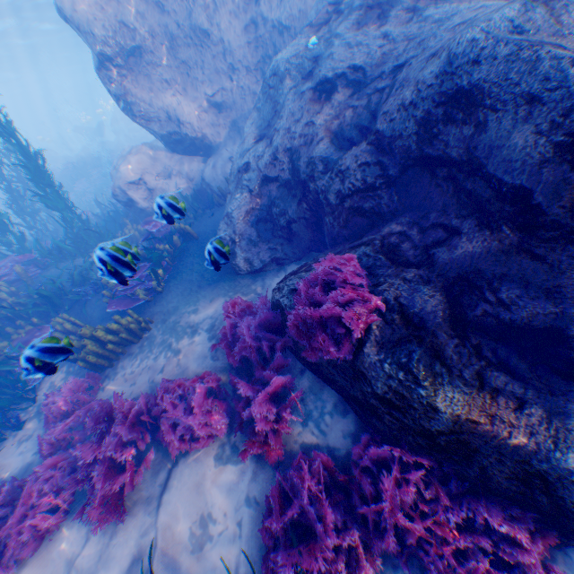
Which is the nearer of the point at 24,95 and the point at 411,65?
the point at 411,65

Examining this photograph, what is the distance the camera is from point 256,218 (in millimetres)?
7016

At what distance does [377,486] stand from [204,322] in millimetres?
4161

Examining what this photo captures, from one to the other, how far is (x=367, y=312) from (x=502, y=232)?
1.82 m

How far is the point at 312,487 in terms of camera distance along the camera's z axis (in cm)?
323

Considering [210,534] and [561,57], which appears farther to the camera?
[210,534]

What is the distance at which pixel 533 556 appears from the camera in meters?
2.64

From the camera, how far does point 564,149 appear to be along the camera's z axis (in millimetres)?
2795

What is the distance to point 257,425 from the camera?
13.4 ft

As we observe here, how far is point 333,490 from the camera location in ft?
11.1

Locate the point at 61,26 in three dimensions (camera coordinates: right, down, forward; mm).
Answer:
(-23406, -27036, 29781)

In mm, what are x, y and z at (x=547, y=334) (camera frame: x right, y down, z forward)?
(3121, 575, 3438)

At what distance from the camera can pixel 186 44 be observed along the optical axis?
972 centimetres

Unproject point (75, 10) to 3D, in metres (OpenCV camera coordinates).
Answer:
(-6.06, -7.94, 8.23)

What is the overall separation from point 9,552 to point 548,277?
7747 mm

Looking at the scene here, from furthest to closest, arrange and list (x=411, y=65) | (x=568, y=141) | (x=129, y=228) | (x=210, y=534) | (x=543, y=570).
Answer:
(x=129, y=228) > (x=411, y=65) > (x=210, y=534) > (x=568, y=141) > (x=543, y=570)

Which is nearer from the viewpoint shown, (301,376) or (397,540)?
(397,540)

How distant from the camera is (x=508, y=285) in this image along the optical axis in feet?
11.4

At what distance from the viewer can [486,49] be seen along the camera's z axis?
3.41 metres

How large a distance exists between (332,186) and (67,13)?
9.75m

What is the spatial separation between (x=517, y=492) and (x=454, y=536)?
752 millimetres

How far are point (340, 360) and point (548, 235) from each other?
105 inches

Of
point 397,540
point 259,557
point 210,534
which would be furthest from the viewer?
point 210,534
